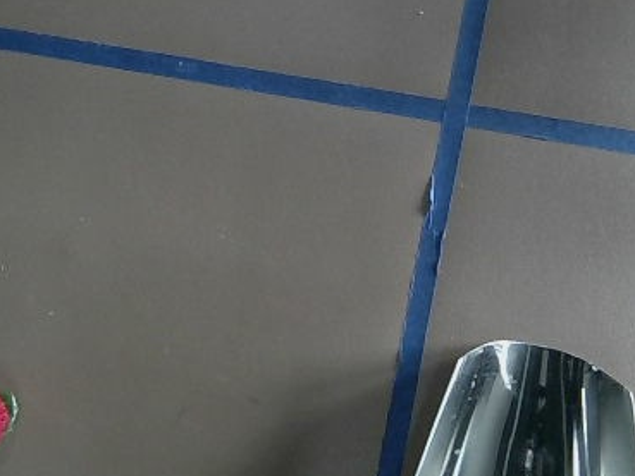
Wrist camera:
Operator: Estimate the distance between the camera and the spot at pixel (7,143).
Robot: It's roughly 36.0 cm from the lens.
Operator: the spot at pixel (524,115) further than 22 cm from cam
Return a boolean.
Robot: true
Operator: please estimate depth for the spot at pixel (627,66)
Robot: The depth is 34.9 cm.
Operator: Estimate the camera's range to the spot at pixel (207,292).
Robot: The spot at pixel (207,292) sits about 34.6 cm away.
Operator: For this image, determine the depth of the spot at pixel (38,61).
Robot: Its depth is about 36.4 cm.
Operator: How far is the spot at pixel (534,329) from me, looking through this camera?
Robot: Close to 33.7 cm.
